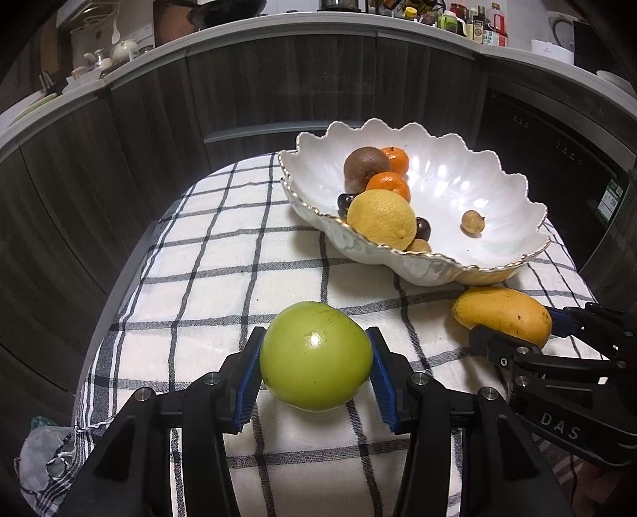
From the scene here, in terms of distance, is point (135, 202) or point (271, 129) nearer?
point (271, 129)

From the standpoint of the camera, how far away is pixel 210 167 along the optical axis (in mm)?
799

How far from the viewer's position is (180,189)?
0.85 meters

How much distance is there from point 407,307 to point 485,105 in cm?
86.1

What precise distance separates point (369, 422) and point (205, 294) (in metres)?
0.16

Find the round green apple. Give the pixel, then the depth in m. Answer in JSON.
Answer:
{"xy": [317, 360], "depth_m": 0.082}

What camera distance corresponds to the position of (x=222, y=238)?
0.24m

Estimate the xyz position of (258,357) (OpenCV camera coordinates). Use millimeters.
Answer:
(-23, 35, 93)

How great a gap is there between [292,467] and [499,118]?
0.93m

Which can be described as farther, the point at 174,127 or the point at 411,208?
the point at 174,127

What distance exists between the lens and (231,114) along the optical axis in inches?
25.85

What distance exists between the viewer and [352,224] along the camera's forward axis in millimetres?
189

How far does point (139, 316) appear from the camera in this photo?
17.6cm

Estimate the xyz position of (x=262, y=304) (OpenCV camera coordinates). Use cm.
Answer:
(-4.1, 2.6, 18.7)

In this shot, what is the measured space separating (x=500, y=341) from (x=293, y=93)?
0.80 meters

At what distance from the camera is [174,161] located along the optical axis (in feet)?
2.48

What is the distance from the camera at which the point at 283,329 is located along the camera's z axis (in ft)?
0.29

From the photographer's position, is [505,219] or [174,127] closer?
[505,219]
